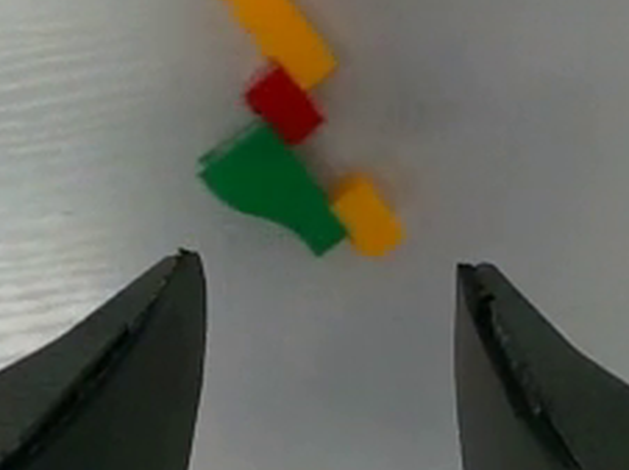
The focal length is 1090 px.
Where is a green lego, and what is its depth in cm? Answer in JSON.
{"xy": [251, 171], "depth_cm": 23.8}
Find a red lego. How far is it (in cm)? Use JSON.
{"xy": [276, 101], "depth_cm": 23.6}
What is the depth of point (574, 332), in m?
0.28
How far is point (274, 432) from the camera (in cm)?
26.7
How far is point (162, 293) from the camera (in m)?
0.13
